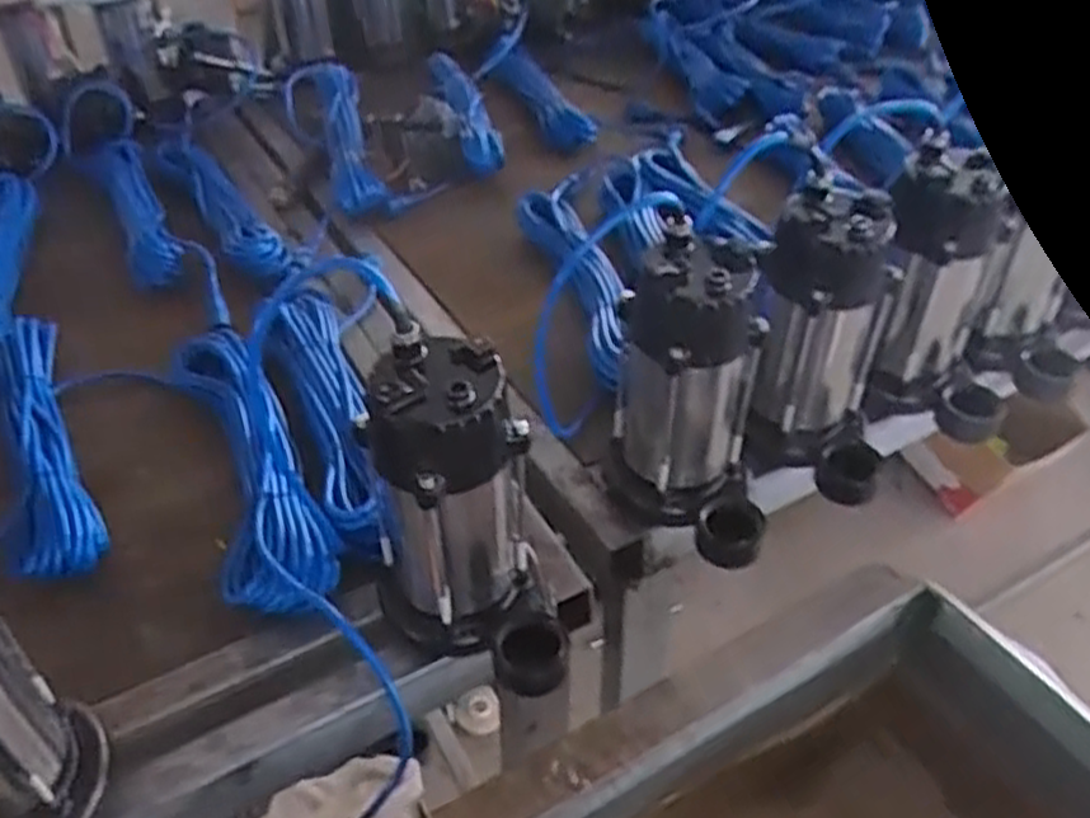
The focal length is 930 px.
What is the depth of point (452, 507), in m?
0.575
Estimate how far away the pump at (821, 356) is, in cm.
77.4
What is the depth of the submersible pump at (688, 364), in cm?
72.6
